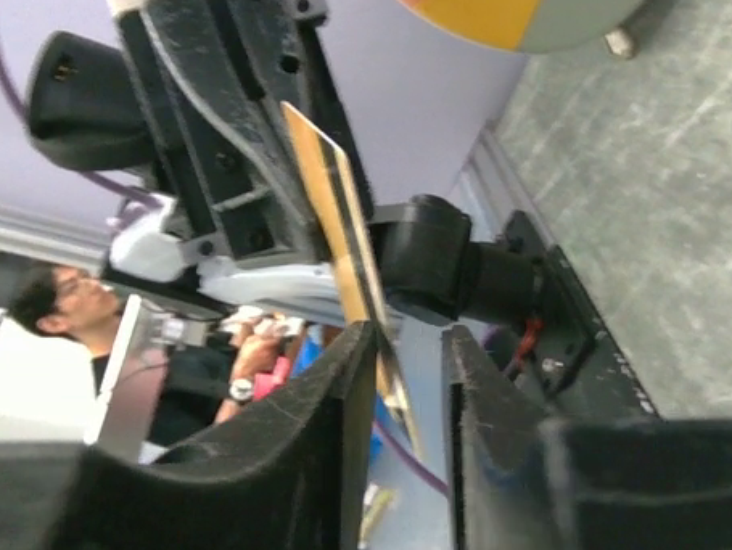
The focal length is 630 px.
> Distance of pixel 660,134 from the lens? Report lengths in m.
0.416 meters
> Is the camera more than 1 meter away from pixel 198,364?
yes
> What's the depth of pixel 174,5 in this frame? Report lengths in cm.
22.5 centimeters
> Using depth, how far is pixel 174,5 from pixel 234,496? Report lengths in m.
0.217 meters
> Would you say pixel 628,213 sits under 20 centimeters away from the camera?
no
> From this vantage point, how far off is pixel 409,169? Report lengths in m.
0.781 meters
